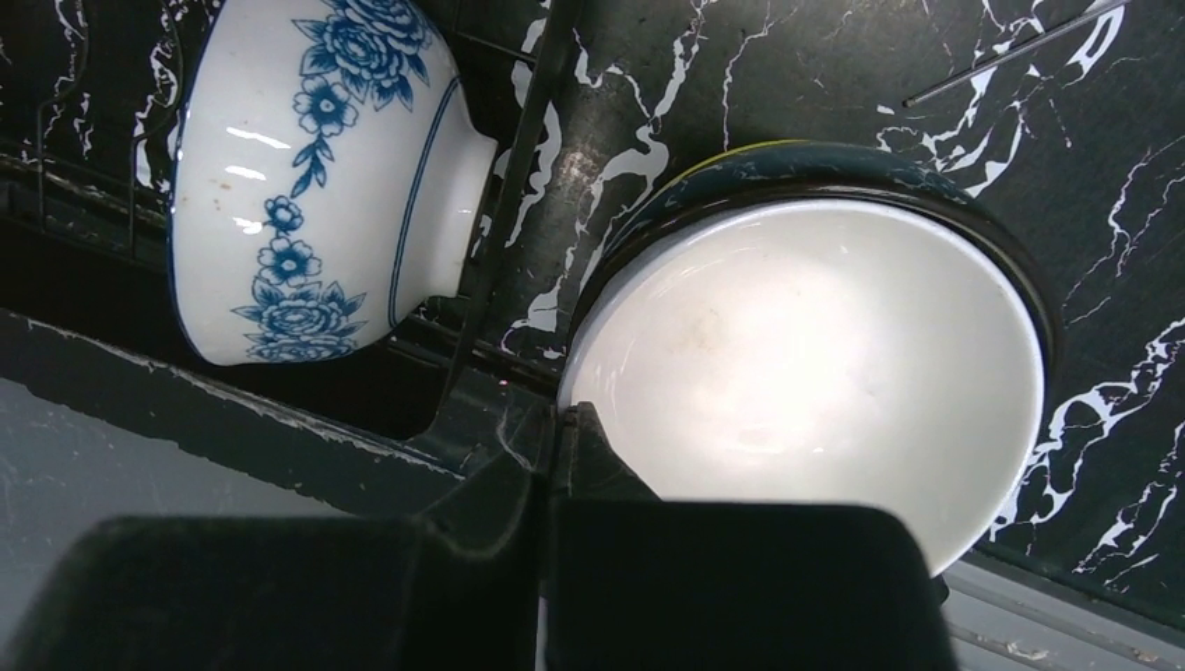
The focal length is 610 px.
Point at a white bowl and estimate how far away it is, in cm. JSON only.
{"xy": [334, 157], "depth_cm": 12.7}
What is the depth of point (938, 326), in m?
0.13
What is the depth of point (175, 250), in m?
0.12
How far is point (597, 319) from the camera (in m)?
0.13
